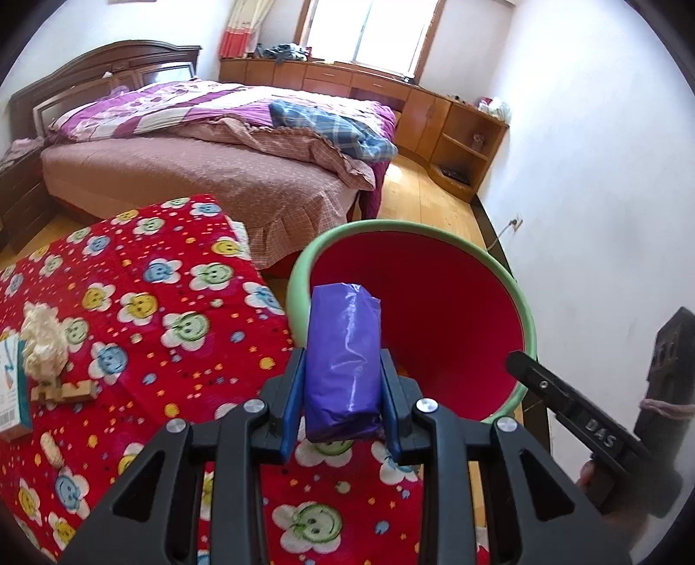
Q1. Please estimate how far the table near (x=143, y=277) lies from the purple packet near (x=343, y=361).
A1. Taking depth into account, the table near (x=143, y=277) and the purple packet near (x=343, y=361) are 21 centimeters apart.

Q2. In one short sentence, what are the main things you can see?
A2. I can see a purple packet between my gripper's jaws, a table with a red patterned cover, a round red thing with a green rim, a bed, wooden cabinets and a window.

Q3. For the bed near (x=196, y=173) and the table near (x=143, y=277), which is farther from the camera?
A3. Of the bed near (x=196, y=173) and the table near (x=143, y=277), the one with the larger depth is the bed.

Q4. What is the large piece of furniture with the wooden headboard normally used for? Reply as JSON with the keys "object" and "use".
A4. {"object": "bed", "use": "sleeping"}

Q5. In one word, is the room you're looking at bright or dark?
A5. Bright

